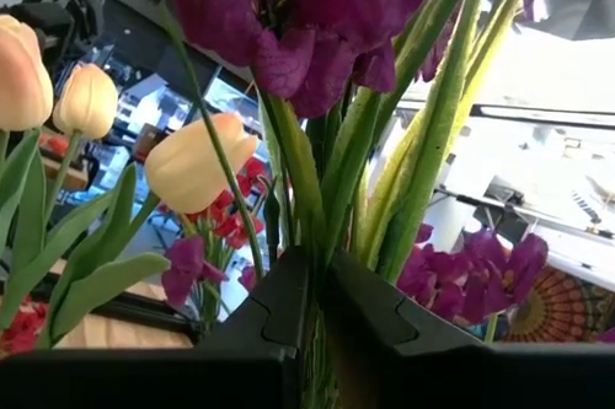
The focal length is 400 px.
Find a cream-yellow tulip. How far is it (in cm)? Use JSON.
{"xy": [7, 86], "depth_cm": 15.5}
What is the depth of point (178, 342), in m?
0.68
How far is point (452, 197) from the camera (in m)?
4.39
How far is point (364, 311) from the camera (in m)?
0.07
